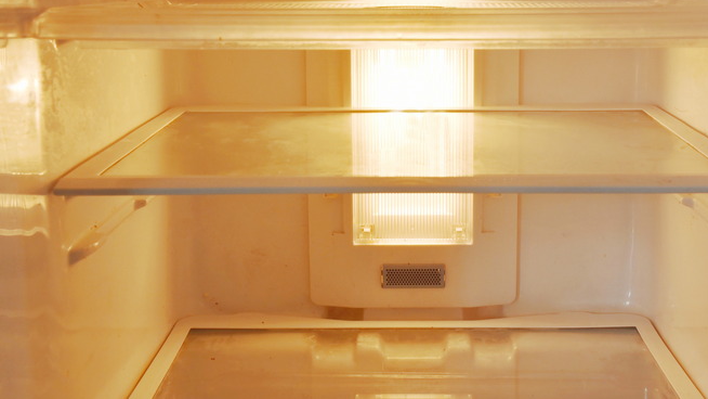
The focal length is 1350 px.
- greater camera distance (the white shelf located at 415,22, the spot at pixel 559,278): The spot at pixel 559,278.
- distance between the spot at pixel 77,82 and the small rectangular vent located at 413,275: 40 cm.
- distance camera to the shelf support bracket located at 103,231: 102 cm.
